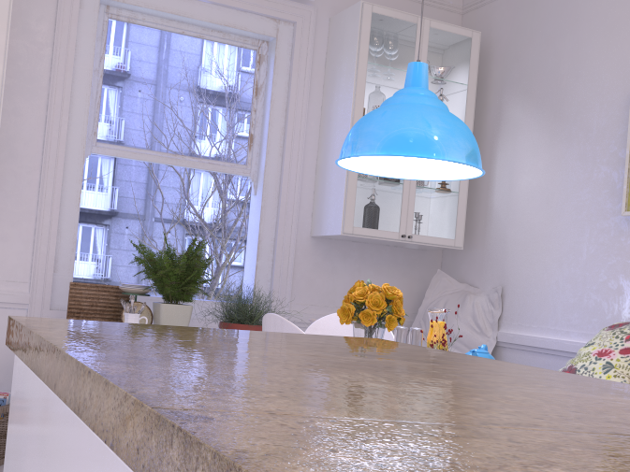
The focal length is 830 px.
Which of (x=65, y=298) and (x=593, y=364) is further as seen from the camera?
(x=65, y=298)

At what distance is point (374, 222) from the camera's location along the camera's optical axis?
4.66 meters

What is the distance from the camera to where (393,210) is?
4.71 meters

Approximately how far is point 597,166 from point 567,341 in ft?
2.94

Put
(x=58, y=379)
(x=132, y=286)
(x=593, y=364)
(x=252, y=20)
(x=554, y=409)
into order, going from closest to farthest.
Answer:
(x=554, y=409) < (x=58, y=379) < (x=593, y=364) < (x=132, y=286) < (x=252, y=20)

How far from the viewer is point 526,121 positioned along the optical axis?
4.73 metres

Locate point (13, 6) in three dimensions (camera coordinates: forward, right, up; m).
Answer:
(4.22, -1.52, 1.16)

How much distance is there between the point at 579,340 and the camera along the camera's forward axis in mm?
4144

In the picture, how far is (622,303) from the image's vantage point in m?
3.94

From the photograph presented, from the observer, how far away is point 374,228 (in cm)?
466

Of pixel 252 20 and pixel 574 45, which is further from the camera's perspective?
pixel 252 20

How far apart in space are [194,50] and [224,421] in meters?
4.51

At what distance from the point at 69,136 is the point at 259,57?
125 cm

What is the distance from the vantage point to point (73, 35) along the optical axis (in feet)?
14.3

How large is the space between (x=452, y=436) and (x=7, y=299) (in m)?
4.01

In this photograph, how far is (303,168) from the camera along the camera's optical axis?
16.1ft

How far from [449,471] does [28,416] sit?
0.70 m

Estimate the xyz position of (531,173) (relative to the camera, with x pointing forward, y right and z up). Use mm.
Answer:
(4639, 1203, 348)

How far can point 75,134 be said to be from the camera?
4.38m

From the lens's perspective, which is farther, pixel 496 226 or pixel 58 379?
pixel 496 226

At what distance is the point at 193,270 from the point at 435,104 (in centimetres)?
154

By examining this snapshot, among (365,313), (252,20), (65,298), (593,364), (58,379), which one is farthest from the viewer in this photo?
(252,20)

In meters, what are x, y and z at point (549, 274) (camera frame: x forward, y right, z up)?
(4.41, 1.25, -0.20)
